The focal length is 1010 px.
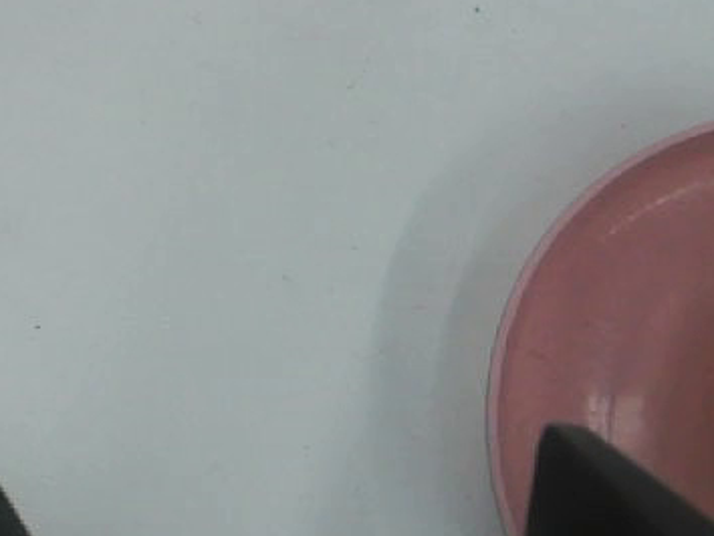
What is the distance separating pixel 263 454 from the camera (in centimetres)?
31.4

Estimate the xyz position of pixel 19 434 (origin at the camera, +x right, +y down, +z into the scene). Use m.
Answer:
(-0.106, 0.053, 0.311)

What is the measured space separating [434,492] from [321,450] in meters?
0.04

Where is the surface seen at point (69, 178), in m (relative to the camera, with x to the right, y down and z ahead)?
(-0.097, -0.030, 0.331)

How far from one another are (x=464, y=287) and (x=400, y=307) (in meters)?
0.02

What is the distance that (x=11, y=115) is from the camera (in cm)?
33.2

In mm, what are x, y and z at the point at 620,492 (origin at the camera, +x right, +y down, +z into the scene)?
(26, 22, 106)

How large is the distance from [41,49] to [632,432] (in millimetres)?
229

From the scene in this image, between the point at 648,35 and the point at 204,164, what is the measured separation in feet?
0.53

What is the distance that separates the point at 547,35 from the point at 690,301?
0.10 metres

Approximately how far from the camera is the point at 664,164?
32.6 cm

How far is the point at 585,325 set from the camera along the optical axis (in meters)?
0.32

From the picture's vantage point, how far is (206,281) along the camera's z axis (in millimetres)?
326

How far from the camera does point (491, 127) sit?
34.8 centimetres

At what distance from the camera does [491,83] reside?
35.1 centimetres

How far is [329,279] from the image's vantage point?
330mm

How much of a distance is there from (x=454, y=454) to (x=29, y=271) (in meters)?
0.15

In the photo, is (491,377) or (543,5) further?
(543,5)

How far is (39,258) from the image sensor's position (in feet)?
1.07
